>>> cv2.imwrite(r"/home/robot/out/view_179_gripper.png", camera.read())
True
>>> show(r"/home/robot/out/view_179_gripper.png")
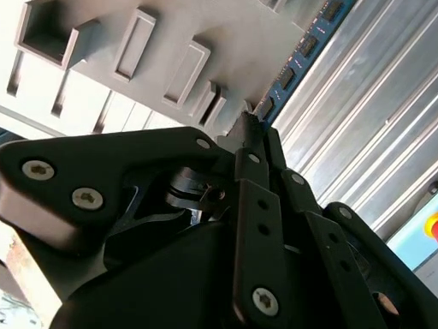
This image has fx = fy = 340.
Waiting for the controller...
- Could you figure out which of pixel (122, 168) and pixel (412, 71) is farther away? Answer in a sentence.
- It would be pixel (412, 71).
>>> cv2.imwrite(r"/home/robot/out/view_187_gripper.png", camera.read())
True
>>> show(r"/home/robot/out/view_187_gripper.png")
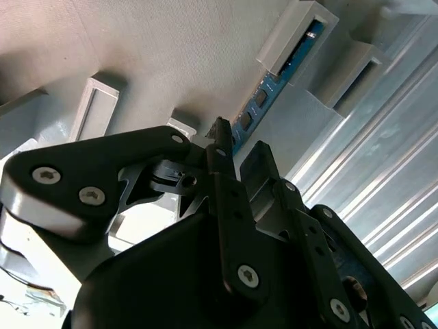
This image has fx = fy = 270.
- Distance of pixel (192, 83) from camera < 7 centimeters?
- No
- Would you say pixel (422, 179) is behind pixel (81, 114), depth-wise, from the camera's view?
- Yes
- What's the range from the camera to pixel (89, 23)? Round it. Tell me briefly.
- Approximately 14 centimeters.
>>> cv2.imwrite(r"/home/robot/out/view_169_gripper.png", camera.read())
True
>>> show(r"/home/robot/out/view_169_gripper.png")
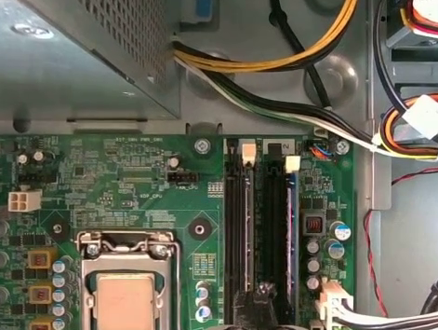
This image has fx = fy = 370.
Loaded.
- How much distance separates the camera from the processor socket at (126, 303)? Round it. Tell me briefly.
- Around 19 centimeters.
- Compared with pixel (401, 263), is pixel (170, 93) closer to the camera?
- Yes
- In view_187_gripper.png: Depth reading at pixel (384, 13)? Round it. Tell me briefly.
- Looks like 14 centimeters.
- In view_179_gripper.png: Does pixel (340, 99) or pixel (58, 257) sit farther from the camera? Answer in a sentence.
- Pixel (340, 99), it's more distant.
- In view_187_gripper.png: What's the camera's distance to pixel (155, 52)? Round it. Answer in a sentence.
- It's 15 centimeters away.
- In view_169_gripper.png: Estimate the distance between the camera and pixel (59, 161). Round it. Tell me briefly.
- 20 centimeters from the camera.
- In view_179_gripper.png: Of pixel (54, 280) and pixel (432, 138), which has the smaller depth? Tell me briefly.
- Going with pixel (54, 280).
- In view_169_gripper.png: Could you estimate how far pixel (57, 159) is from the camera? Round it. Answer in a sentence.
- I'd say 20 centimeters.
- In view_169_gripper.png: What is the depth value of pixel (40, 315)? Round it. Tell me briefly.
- About 19 centimeters from the camera.
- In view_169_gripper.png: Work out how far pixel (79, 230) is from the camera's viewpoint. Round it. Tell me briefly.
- Depth: 19 centimeters.
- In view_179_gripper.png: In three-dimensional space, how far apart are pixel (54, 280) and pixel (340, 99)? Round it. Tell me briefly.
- 29 centimeters or so.
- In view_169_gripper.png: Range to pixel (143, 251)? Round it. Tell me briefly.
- Roughly 19 centimeters from the viewpoint.
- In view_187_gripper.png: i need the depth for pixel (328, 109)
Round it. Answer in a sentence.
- The camera is 17 centimeters from pixel (328, 109).
